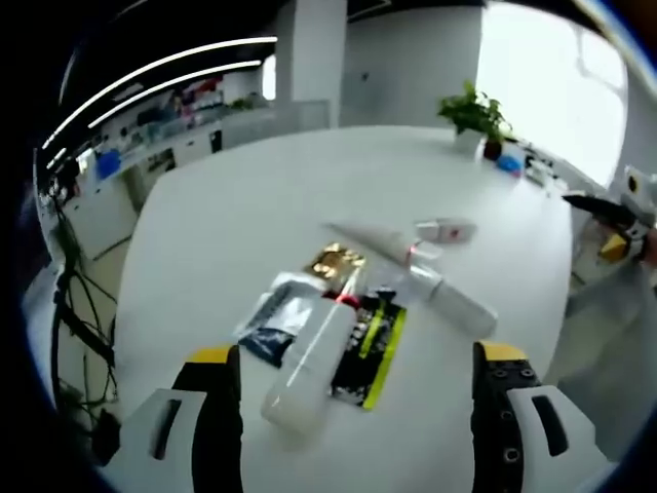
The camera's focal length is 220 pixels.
<question>how far away is point (x=380, y=403) from the camera in this shot
[A] 30.8 cm
[B] 8.1 cm
[C] 15.8 cm</question>
<answer>[C]</answer>
<question>how far away is point (x=336, y=84) from the camera in this shot
[A] 381.7 cm
[B] 218.3 cm</question>
<answer>[B]</answer>
<question>how far away is point (x=326, y=395) from the camera in this shot
[A] 7.6 cm
[B] 72.8 cm
[C] 16.2 cm
[D] 34.3 cm</question>
<answer>[C]</answer>
<question>how far away is point (x=391, y=374) from the camera in this shot
[A] 7.6 cm
[B] 5.0 cm
[C] 18.0 cm
[D] 11.7 cm</question>
<answer>[C]</answer>
<question>how far away is point (x=240, y=305) from the camera in this shot
[A] 48.4 cm
[B] 22.8 cm</question>
<answer>[B]</answer>
